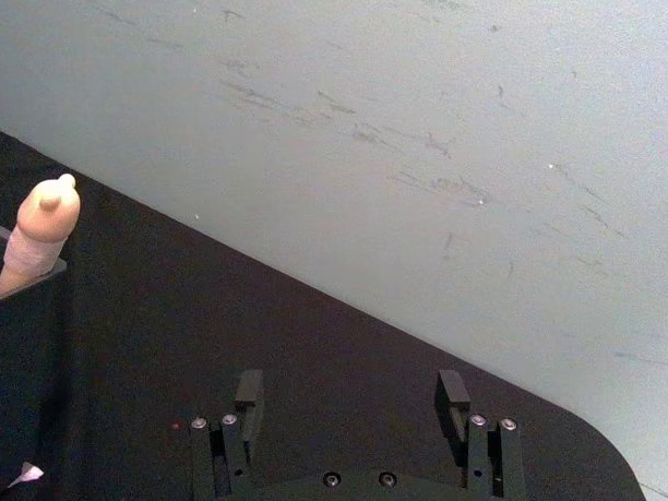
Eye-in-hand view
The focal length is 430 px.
Estimate depth: pixel (432, 91). -> 36.3 cm
Estimate depth: pixel (82, 163). -> 49.0 cm
Estimate depth: pixel (346, 326). -> 40.9 cm
Estimate depth: pixel (665, 388). -> 40.1 cm
Estimate depth: pixel (180, 312). -> 34.6 cm
Estimate depth: pixel (141, 430). -> 25.2 cm
Compute the depth of pixel (526, 30) in camera coordinates. -> 32.8 cm
